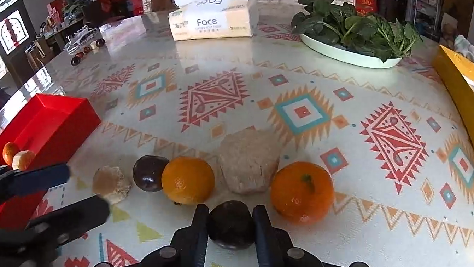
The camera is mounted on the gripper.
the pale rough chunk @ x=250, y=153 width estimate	3.5 cm
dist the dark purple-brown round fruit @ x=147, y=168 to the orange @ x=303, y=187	10.0 cm
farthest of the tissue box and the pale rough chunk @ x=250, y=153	the tissue box
